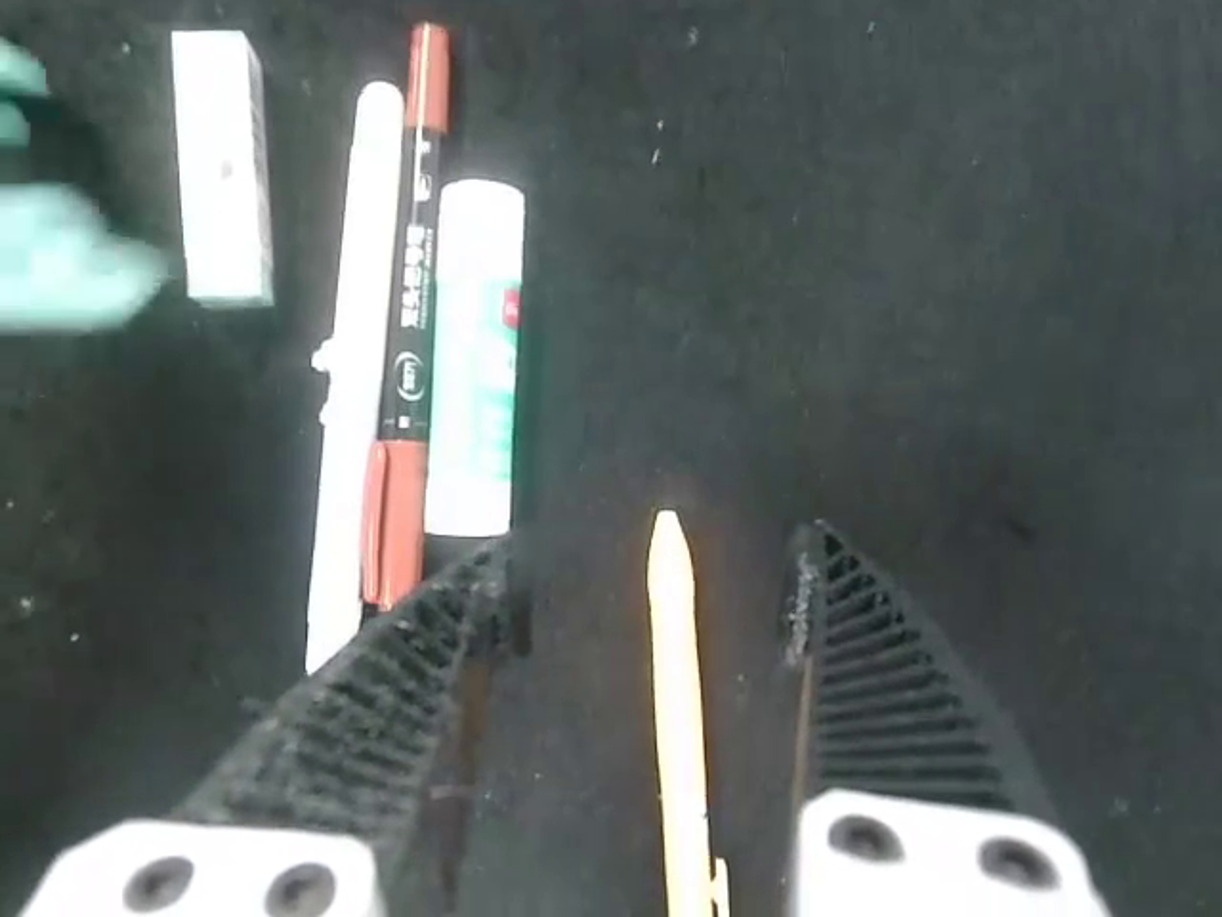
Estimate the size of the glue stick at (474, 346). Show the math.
True size ≈ 8.1 cm
Opposite edges: (466, 534), (483, 179)
Size in pixels = √((483 − 466)² + (534 − 179)²) = 355 px
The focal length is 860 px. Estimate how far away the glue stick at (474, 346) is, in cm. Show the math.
Depth = focal length × true size ÷ size in pixels = 860 × 8.1 ÷ 355 = 19.6 cm
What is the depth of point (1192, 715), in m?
0.229
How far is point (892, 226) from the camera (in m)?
0.226
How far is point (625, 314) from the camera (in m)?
0.219
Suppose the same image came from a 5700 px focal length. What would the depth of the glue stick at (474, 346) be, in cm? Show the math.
Depth = focal length × true size ÷ size in pixels = 5700 × 8.1 ÷ 355 = 130.1 cm
